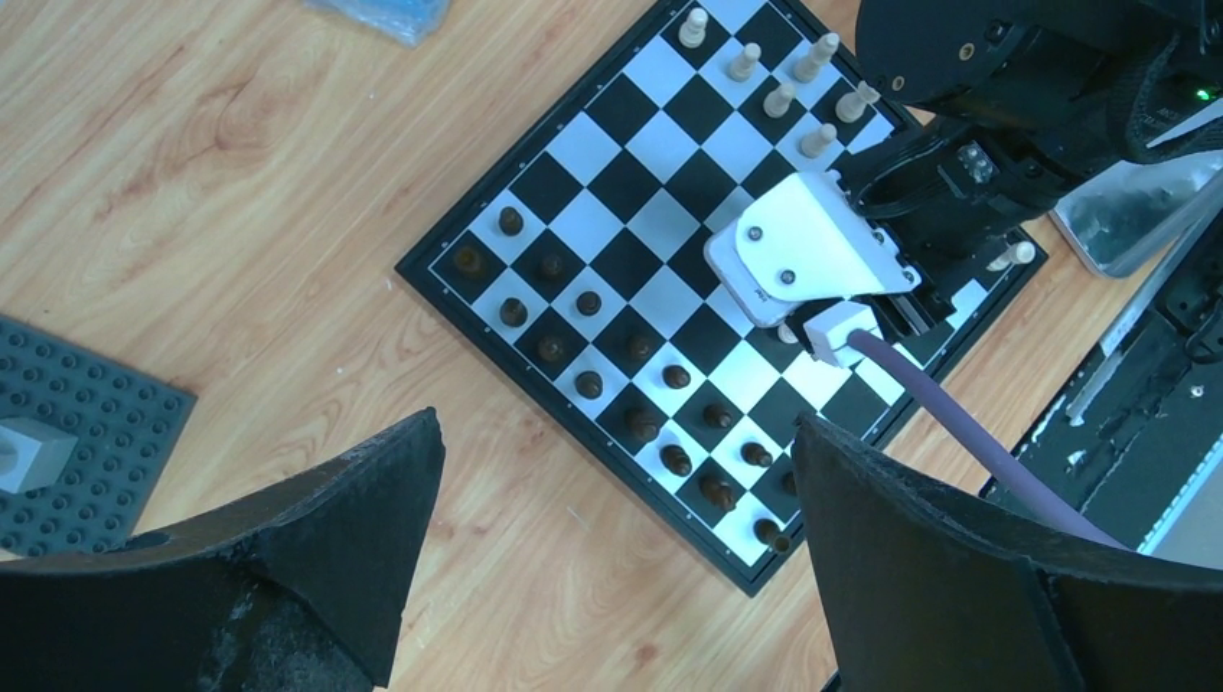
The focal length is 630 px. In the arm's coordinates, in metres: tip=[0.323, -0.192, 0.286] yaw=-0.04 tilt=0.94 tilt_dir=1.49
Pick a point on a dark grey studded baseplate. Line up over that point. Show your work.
Dark grey studded baseplate: at (65, 388)
Spot straight below the gripper: (592, 399)
Offset right in the picture ≈ -0.324 m
Offset up in the picture ≈ 0.002 m
Picture right, in the arm's axes = (cos(yaw), sin(yaw)) = (cos(-0.04), sin(-0.04)) = (0.999, -0.040)
Picture up, in the arm's axes = (-sin(yaw), cos(yaw)) = (0.040, 0.999)
Move = offset right * picture right + offset up * picture up = -0.324 * (0.999, -0.040) + 0.002 * (0.040, 0.999) = (-0.324, 0.015) m
New position = tip + move = (0.323, -0.192) + (-0.324, 0.015) = (-0.001, -0.177) m
Distance to move = sqrt((-0.324)^2 + 0.015^2) = 0.324 m
Lined up before the move (within 0.02 m)? 0.324 >= 0.02, so no
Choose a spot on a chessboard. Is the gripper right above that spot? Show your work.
Chessboard: at (558, 265)
Spot straight below the gripper: (592, 399)
Offset right in the picture ≈ -0.022 m
Offset up in the picture ≈ 0.081 m
Picture right, in the arm's axes = (cos(yaw), sin(yaw)) = (cos(-0.04), sin(-0.04)) = (0.999, -0.040)
Picture up, in the arm's axes = (-sin(yaw), cos(yaw)) = (0.040, 0.999)
Move = offset right * picture right + offset up * picture up = -0.022 * (0.999, -0.040) + 0.081 * (0.040, 0.999) = (-0.019, 0.082) m
New position = tip + move = (0.323, -0.192) + (-0.019, 0.082) = (0.304, -0.110) m
Distance to move = sqrt((-0.019)^2 + 0.082^2) = 0.084 m
Lined up (within 0.02 m)? 0.084 >= 0.02, so no
